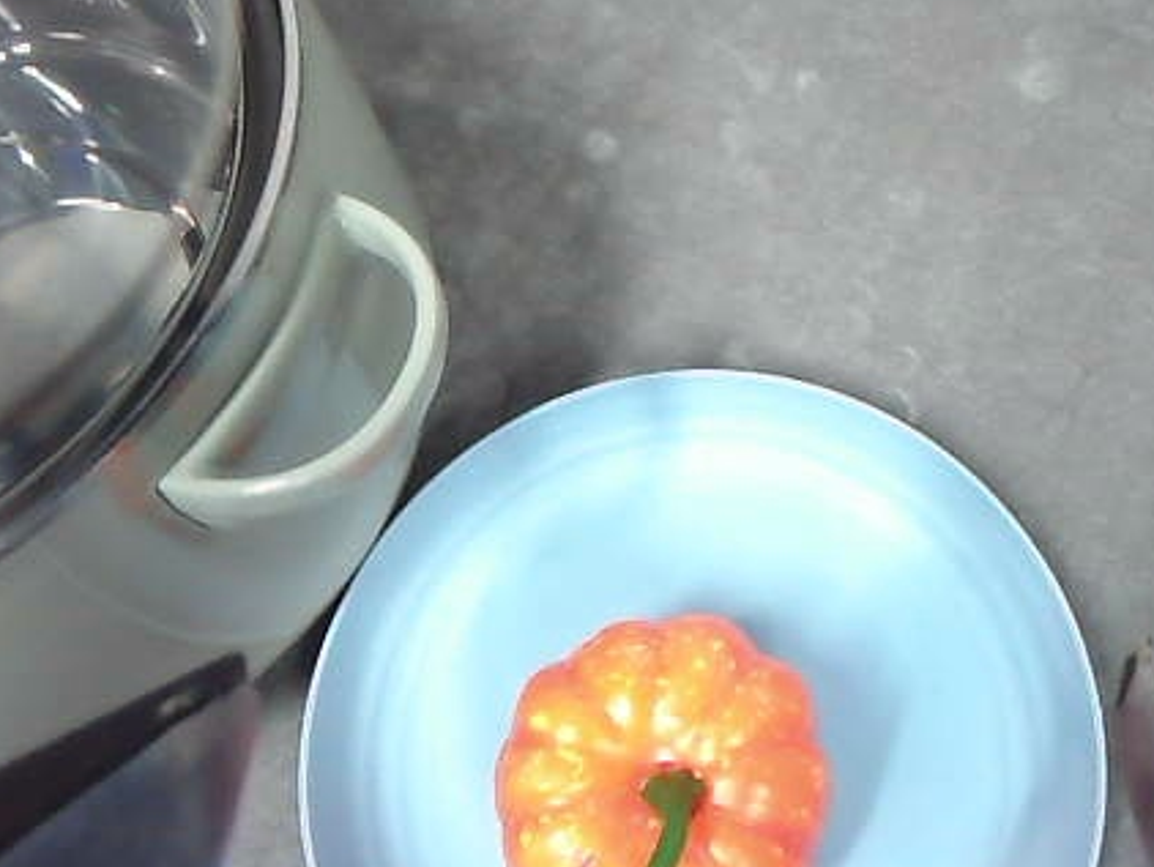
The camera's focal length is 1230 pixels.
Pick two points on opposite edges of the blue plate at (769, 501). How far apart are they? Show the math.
Actual size ≈ 20.0 cm
Edge pixels: (304, 741), (1100, 741)
Size in the image = 1100 - 304 = 796 px
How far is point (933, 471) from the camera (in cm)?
33.7
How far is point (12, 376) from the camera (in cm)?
37.5
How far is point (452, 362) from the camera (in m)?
0.38
